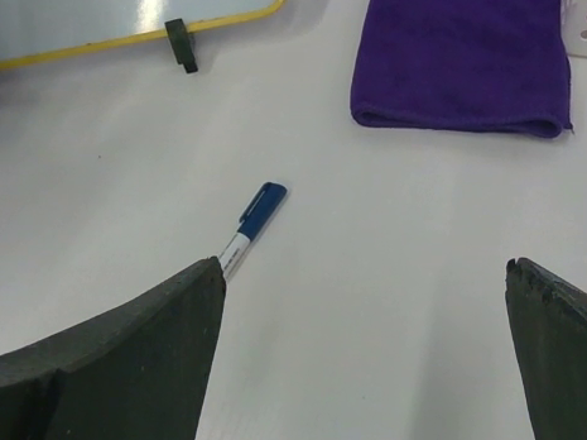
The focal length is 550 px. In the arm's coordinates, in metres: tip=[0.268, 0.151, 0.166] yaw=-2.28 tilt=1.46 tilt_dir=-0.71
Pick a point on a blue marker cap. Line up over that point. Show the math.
Blue marker cap: at (265, 204)
Spot straight below the gripper: (381, 405)
Gap right in the picture ~ -0.070 m
Gap up in the picture ~ 0.118 m
Picture right, in the arm's axes = (cos(yaw), sin(yaw)) = (cos(-2.28), sin(-2.28)) = (-0.651, -0.759)
Picture up, in the arm's axes = (-sin(yaw), cos(yaw)) = (0.759, -0.651)
Move = gap right * picture right + gap up * picture up = -0.070 * (-0.651, -0.759) + 0.118 * (0.759, -0.651) = (0.135, -0.024) m
New position = tip + move = (0.268, 0.151) + (0.135, -0.024) = (0.403, 0.127) m
Distance to move = sqrt(0.135**2 + (-0.024)**2) = 0.137 m
Lined up to begin with (within 0.02 m)? 0.137 >= 0.02, so no
